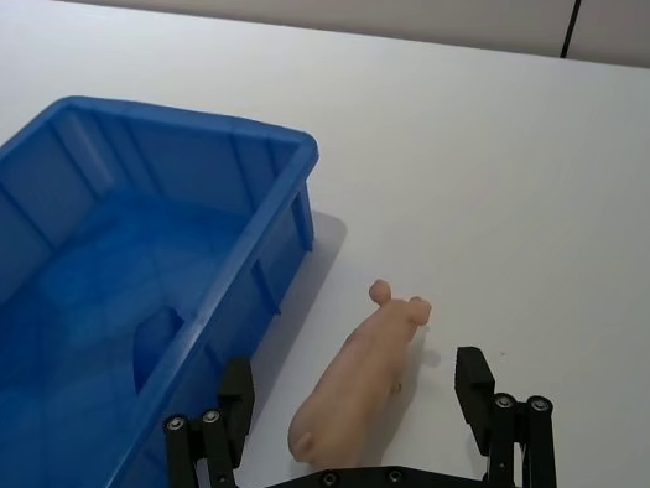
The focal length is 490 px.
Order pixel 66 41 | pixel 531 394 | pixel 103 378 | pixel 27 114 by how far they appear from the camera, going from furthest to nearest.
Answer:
1. pixel 66 41
2. pixel 27 114
3. pixel 103 378
4. pixel 531 394

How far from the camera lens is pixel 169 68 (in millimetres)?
468

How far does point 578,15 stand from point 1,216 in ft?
1.455

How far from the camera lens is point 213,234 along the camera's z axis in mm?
317

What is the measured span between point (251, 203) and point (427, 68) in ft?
0.708

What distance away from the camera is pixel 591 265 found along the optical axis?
0.276 meters

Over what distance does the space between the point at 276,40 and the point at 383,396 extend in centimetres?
38.6

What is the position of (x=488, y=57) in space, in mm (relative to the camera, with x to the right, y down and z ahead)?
(143, -164, 422)

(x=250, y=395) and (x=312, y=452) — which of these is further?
(x=312, y=452)

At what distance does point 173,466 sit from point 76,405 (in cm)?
14.4

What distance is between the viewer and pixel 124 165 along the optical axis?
1.095 feet

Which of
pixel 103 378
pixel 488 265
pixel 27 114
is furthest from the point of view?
pixel 27 114

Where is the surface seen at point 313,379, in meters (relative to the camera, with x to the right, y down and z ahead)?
(-0.006, 0.069, 0.249)

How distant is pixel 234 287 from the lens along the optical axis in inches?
8.22

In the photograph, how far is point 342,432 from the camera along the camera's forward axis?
0.188 m

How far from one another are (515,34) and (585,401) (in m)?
0.330

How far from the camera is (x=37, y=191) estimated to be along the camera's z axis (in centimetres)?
30.1

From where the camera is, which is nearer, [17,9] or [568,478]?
[568,478]

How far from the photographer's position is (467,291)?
274 millimetres

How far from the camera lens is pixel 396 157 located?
1.161 feet

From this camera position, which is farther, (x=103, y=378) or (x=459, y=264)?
(x=459, y=264)

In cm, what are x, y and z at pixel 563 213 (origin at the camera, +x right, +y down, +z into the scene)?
(15.1, -1.9, 30.3)

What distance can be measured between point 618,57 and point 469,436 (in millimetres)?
356
